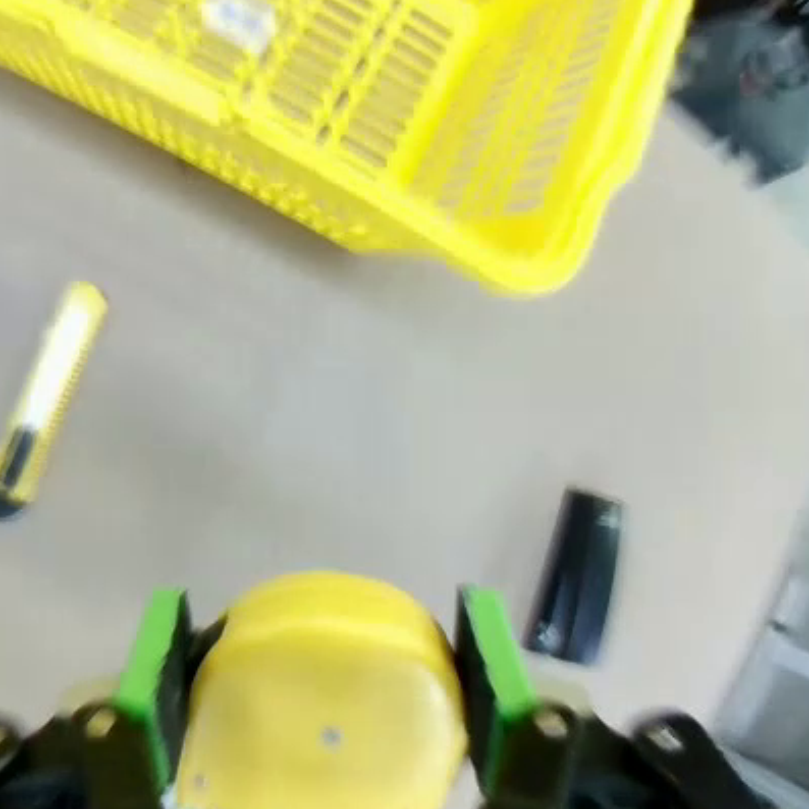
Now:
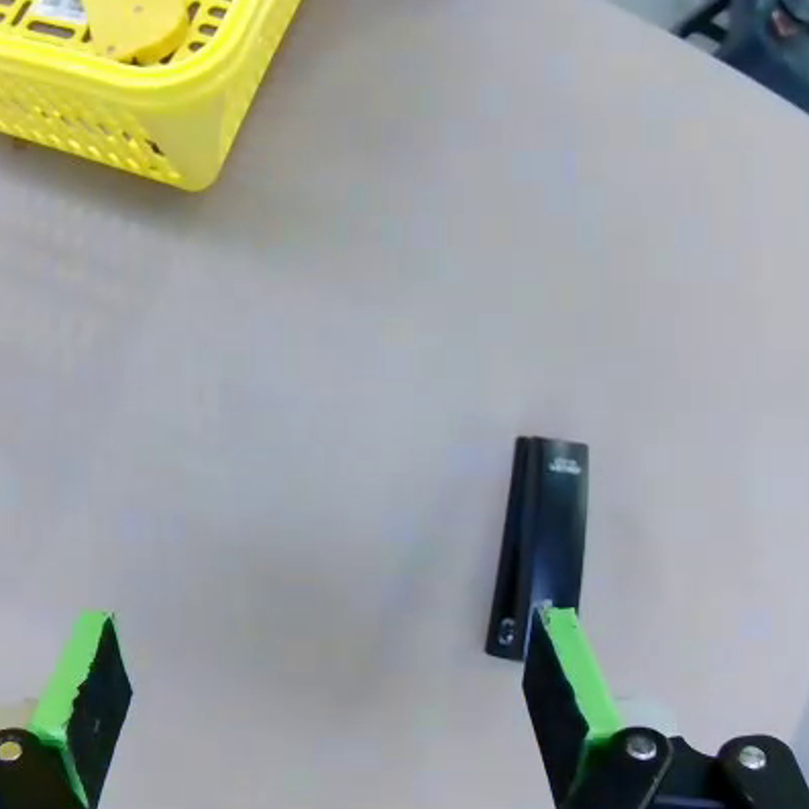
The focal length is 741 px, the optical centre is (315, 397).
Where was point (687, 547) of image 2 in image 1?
[661, 573]
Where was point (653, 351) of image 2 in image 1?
[663, 427]
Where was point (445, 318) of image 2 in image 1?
[530, 388]
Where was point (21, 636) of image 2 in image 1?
hidden
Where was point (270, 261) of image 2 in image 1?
[406, 323]
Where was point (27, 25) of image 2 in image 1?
[195, 36]
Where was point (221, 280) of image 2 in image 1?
[365, 334]
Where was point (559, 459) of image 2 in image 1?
[604, 516]
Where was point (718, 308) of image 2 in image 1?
[711, 397]
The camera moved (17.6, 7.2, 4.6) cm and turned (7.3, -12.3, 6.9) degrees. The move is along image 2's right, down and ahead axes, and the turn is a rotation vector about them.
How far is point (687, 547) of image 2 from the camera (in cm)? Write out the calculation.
In image 1: (661, 573)
Lens distortion: too large to triangulate
Depth by eye ≈ 38.7 cm
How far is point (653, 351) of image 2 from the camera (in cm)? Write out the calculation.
In image 1: (663, 427)
Lens distortion: too large to triangulate
Depth by eye ≈ 39.7 cm
